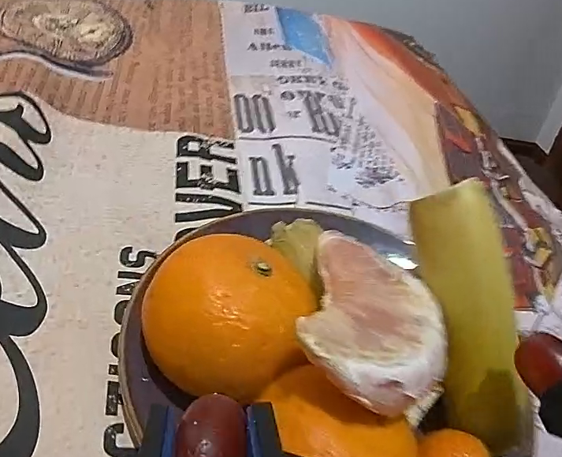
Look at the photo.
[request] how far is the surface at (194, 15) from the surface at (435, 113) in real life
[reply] Roughly 27.1 centimeters
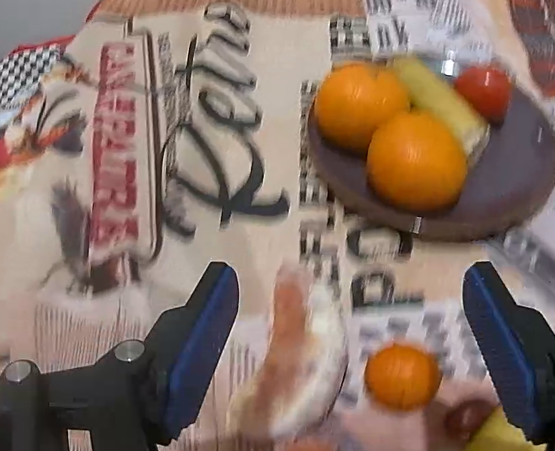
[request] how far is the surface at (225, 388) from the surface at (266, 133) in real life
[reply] Roughly 19.0 centimeters
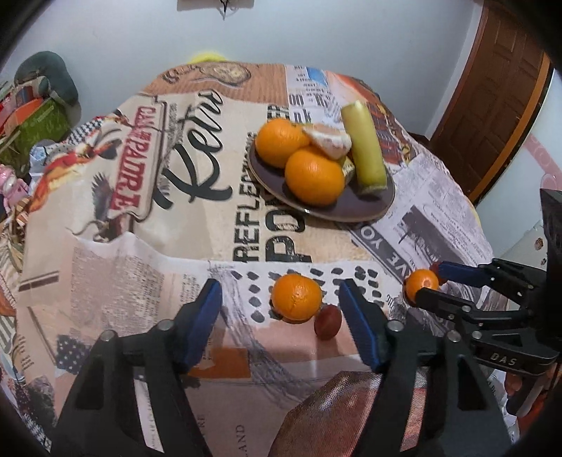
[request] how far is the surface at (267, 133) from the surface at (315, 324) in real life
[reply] Roughly 19.3 centimeters
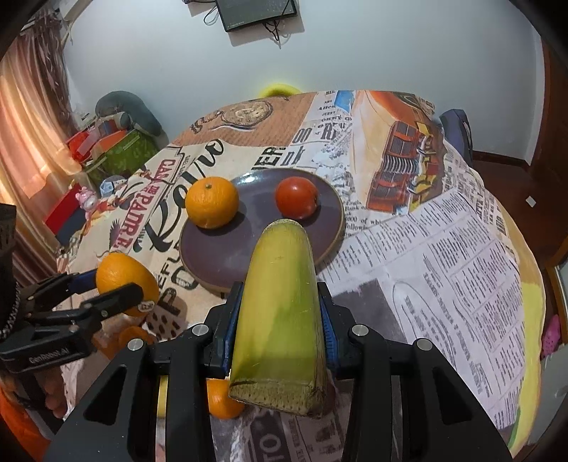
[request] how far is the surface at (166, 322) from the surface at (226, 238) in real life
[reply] Roughly 11.9 centimeters
